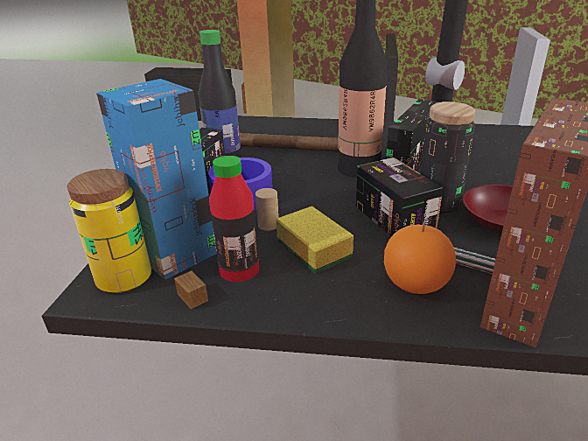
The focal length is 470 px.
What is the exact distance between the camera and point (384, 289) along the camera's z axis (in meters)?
0.553

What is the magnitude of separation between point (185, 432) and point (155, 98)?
3.704 ft

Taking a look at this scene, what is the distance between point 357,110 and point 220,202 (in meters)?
0.327

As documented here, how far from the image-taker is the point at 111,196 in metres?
0.506

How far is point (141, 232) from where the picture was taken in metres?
0.558

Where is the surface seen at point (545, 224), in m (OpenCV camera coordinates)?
(0.222, 0.003, 0.403)

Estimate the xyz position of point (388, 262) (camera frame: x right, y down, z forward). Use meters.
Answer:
(0.107, 0.047, 0.528)

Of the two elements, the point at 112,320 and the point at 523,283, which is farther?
the point at 112,320

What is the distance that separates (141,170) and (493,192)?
505 millimetres

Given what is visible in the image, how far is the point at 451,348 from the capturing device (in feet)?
1.560

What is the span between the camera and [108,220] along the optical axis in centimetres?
51.3

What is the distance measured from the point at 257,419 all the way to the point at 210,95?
0.983m

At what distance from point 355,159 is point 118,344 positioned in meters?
1.226

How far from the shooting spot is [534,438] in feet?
4.158

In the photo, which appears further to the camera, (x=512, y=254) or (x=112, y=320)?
(x=112, y=320)

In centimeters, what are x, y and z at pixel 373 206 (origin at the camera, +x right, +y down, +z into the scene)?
(11.4, -2.1, 67.3)

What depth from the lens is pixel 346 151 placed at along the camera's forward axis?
2.600ft

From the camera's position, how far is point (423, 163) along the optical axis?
0.684m

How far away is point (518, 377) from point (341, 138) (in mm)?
1105

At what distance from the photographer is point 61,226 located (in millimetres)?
2333
